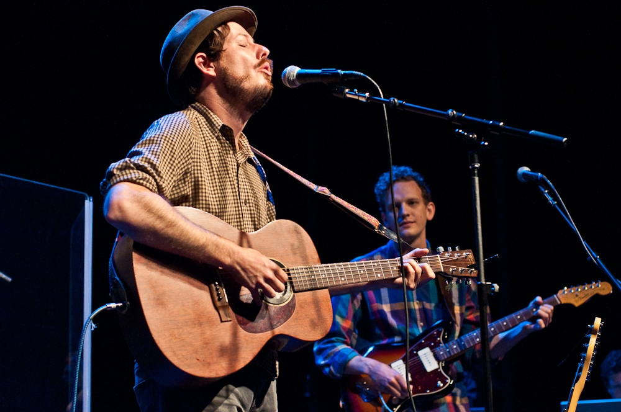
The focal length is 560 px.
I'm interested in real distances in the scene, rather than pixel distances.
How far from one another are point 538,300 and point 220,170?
298cm

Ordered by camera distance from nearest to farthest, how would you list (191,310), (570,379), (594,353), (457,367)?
(191,310) → (594,353) → (457,367) → (570,379)

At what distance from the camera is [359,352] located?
418 centimetres

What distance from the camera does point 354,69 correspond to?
5801mm

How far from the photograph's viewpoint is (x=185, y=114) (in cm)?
245

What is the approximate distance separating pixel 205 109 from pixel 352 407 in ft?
7.97

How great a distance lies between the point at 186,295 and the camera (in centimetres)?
201

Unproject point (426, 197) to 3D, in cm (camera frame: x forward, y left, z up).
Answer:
(483, -101, 8)

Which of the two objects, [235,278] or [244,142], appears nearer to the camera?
[235,278]

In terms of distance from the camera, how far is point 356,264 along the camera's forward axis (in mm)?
2629

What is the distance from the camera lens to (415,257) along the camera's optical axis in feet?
9.29

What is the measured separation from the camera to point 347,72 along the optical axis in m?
2.32

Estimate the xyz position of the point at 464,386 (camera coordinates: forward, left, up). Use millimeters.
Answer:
(4105, -1141, -1338)

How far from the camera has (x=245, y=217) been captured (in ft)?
7.99

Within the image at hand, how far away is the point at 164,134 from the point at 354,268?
41.9 inches

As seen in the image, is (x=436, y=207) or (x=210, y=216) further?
(x=436, y=207)

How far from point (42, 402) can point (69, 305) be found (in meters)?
0.57

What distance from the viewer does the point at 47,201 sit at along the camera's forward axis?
3449mm

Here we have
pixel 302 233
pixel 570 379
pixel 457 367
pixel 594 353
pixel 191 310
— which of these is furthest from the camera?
pixel 570 379

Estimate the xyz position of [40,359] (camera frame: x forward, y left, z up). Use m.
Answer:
(3.25, 1.58, -0.90)

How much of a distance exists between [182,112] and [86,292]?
5.41ft

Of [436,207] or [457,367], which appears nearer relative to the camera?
[457,367]

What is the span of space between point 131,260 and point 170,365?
0.39 metres
